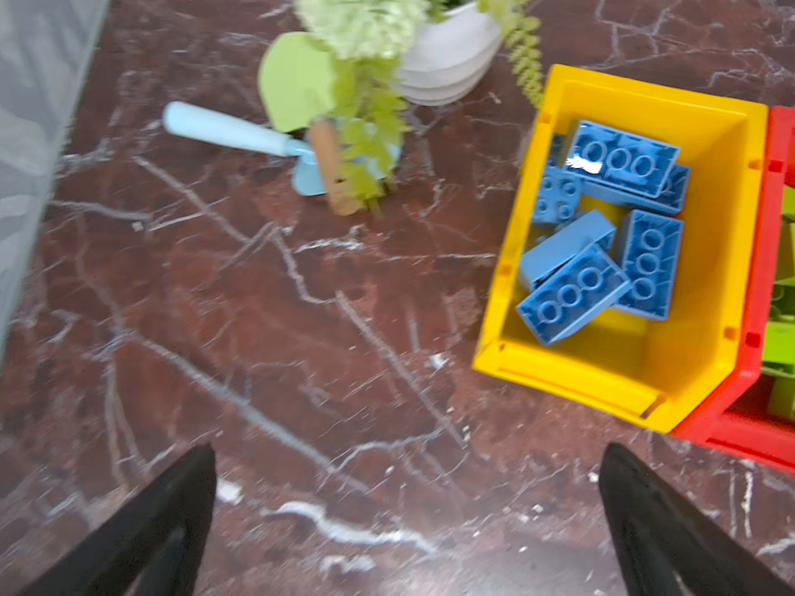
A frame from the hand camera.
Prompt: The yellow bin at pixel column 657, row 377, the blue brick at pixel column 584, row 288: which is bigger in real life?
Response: The yellow bin.

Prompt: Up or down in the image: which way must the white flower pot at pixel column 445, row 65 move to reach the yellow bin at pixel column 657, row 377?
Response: Down.

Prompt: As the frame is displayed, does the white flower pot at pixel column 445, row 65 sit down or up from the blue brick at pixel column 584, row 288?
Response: Up.

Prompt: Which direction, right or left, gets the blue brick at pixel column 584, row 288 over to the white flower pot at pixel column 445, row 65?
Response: Left.

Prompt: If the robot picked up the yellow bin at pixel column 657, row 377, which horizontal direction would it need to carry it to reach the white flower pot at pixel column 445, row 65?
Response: Left.

